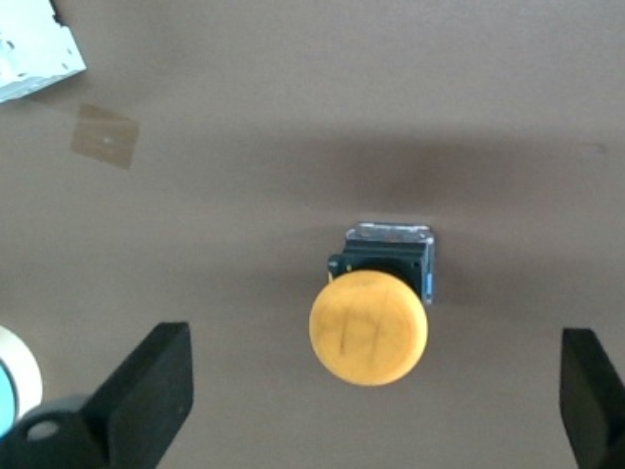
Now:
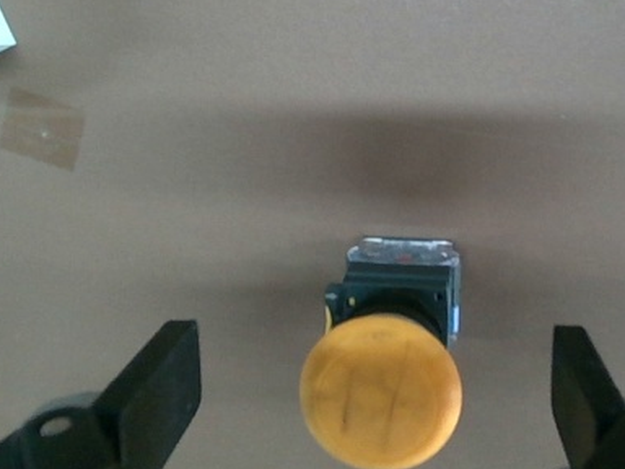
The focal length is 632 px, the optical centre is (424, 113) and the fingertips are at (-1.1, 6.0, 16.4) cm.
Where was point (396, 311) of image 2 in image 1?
[380, 269]
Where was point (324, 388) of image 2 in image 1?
[327, 322]
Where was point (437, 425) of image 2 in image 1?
[409, 349]
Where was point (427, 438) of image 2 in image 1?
[402, 358]
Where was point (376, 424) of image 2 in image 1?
[365, 348]
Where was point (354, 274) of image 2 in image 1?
[350, 248]
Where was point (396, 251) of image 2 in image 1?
[384, 233]
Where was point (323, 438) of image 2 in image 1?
[325, 360]
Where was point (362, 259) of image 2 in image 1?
[357, 238]
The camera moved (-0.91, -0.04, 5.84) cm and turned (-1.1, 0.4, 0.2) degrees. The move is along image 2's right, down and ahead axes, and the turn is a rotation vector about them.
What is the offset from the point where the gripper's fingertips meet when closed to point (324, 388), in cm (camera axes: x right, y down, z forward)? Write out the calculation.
Match in image 1: (327, 322)
Lens distortion: small
Without the rotation = (327, 322) rotated by (1.1, -0.4, -0.2) degrees = (324, 309)
Parallax in y = 309 - 388 = -79 px
Pixels from centre = 309 - 113 = 196 px
Depth = (focal length · move down - pixels from centre · move ahead) / parallax = (632 · (-0.04) - 196 · 5.84) / (-79) = (-25.28 - 1144.64) / (-79) = -1169.92 / (-79) = 14.8 cm
Right of the camera = (x - centre x) · depth / focal length = (324 - 424) · 14.8 / 632 = -2.3 cm
Down from the camera = (y - centre y) · depth / focal length = (388 - 113) · 14.8 / 632 = 6.4 cm
From the fingertips = (right, down, depth) - fingertips = (-2.3, 6.4, 14.8) - (-1.1, 6.0, 16.4) = (-1.2, 0.4, -1.6) cm
Is that point where the fingertips would close? yes
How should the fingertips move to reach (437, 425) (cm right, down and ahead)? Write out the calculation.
Match in image 1: (409, 349)
Lens distortion: small
Without the rotation = (409, 349) rotated by (1.1, -0.4, -0.2) degrees = (406, 335)
Parallax in y = 335 - 425 = -90 px
Pixels from centre = 335 - 113 = 222 px
Depth = (focal length · move down - pixels from centre · move ahead) / parallax = (632 · (-0.04) - 222 · 5.84) / (-90) = (-25.28 - 1296.48) / (-90) = -1321.76 / (-90) = 14.7 cm
Right of the camera = (x - centre x) · depth / focal length = (437 - 424) · 14.7 / 632 = 0.3 cm
Down from the camera = (y - centre y) · depth / focal length = (425 - 113) · 14.7 / 632 = 7.3 cm
From the fingertips = (right, down, depth) - fingertips = (0.3, 7.3, 14.7) - (-1.1, 6.0, 16.4) = (1.4, 1.3, -1.7) cm
Is that point where the fingertips would close? maybe
